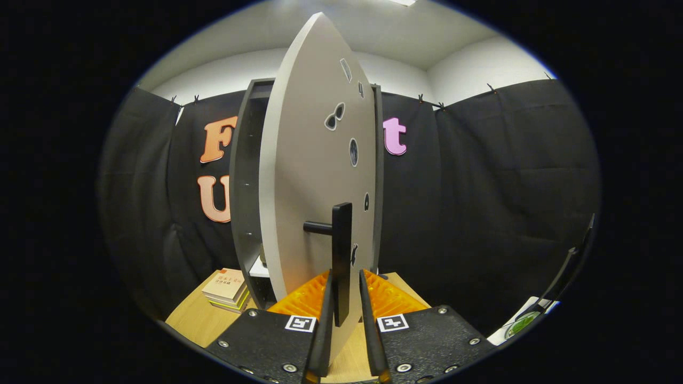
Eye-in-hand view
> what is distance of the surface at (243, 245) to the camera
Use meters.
Approx. 0.380 meters
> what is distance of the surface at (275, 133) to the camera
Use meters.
Approx. 0.103 meters
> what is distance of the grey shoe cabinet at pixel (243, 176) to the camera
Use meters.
Approx. 0.401 meters
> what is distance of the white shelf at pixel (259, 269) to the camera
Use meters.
Approx. 0.408 meters
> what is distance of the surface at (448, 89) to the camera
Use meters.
Approx. 0.917 meters
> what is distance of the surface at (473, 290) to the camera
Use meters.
Approx. 0.717 meters
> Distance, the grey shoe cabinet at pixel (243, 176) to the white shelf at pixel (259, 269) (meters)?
Approx. 0.295 meters
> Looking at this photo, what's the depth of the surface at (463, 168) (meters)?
Approx. 0.874 meters
